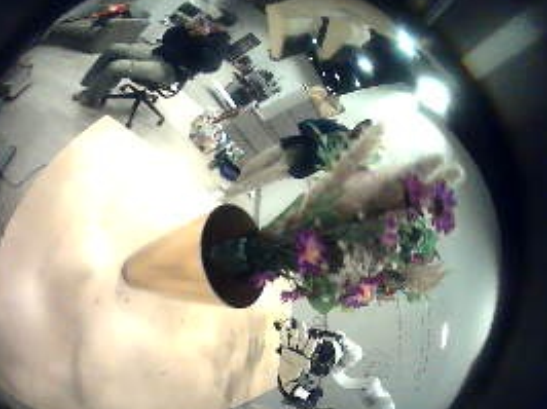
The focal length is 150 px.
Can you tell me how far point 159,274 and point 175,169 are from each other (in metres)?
0.385

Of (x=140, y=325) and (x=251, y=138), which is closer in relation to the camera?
(x=140, y=325)

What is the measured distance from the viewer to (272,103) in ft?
5.572

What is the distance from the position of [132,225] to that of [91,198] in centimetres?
10.9

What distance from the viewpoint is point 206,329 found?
28.8 centimetres

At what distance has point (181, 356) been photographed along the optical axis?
0.195 meters

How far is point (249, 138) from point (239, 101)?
45.03 inches

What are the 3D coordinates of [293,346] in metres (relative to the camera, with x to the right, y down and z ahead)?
(0.083, 0.360, 0.309)

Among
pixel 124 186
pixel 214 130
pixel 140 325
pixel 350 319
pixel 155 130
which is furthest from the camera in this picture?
pixel 214 130

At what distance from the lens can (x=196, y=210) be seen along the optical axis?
424mm

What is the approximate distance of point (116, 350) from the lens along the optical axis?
0.290 feet

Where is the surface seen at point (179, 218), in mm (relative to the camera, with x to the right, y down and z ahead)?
(-245, 30, 359)

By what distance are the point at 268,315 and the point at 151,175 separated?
721mm

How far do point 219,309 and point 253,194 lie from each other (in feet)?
7.133

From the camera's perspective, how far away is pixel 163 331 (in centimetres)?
19.1

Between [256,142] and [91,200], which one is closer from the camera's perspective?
[91,200]

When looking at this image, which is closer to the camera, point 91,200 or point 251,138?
point 91,200

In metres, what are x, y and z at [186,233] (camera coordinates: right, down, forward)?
(-0.073, 0.022, 0.114)

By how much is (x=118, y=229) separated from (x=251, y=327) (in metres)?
0.556

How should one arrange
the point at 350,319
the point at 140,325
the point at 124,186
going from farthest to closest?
the point at 350,319, the point at 124,186, the point at 140,325

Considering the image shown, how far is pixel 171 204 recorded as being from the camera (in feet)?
1.150

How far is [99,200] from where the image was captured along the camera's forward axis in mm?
182

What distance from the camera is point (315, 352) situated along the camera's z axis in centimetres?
29.9
